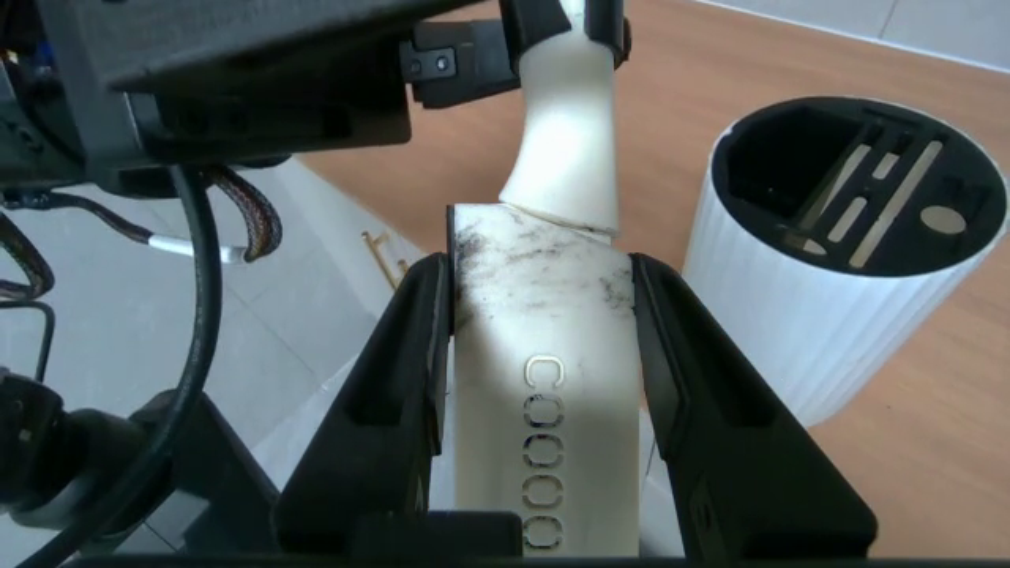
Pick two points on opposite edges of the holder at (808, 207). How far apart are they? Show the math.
Physical size ≈ 15.9 cm
Edges: (726, 130), (926, 318)
Size in pixels = sqrt((926 - 726)^2 + (318 - 130)^2) = 274 px
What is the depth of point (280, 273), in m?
1.111
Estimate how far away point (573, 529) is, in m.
0.123
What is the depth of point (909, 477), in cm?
37.3
